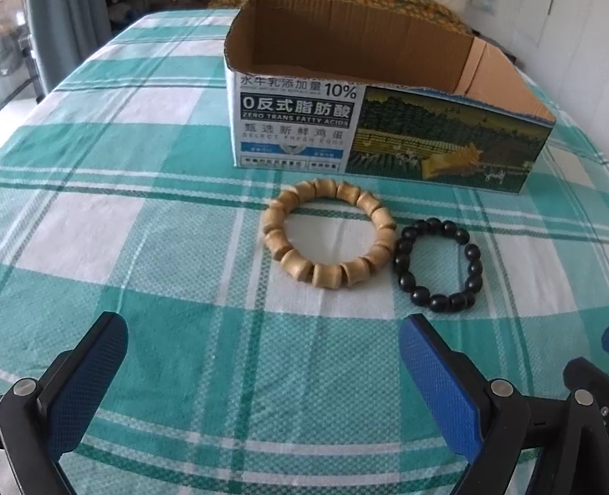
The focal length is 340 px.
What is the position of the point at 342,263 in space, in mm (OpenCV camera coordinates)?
(22, 9, 191)

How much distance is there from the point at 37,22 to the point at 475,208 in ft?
5.920

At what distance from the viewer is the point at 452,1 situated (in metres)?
1.751

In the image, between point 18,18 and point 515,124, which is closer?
point 515,124

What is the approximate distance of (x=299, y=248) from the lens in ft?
0.682

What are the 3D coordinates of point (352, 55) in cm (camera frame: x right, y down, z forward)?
(6.4, -22.5, 35.3)

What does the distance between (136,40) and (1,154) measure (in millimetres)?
320

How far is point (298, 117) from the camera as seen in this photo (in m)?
0.215

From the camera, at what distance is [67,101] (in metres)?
0.288

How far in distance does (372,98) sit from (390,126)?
0.027 metres

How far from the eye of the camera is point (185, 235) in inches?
7.96

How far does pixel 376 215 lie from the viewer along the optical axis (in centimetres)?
22.2

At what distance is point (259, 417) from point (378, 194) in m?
0.177

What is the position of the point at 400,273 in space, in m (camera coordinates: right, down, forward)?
(0.058, 0.016, 0.200)

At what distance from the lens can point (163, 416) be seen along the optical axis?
0.444 feet

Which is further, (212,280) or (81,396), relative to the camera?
(212,280)

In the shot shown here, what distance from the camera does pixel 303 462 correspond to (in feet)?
0.437

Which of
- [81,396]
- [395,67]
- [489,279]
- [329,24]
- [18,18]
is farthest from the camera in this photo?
[18,18]

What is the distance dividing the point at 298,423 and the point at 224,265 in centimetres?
9.9

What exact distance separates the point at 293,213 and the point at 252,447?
0.148 m

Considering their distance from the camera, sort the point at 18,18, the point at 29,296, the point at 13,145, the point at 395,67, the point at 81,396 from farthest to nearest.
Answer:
the point at 18,18 → the point at 395,67 → the point at 13,145 → the point at 29,296 → the point at 81,396

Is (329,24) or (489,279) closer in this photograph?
(489,279)

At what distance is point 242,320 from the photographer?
0.174m
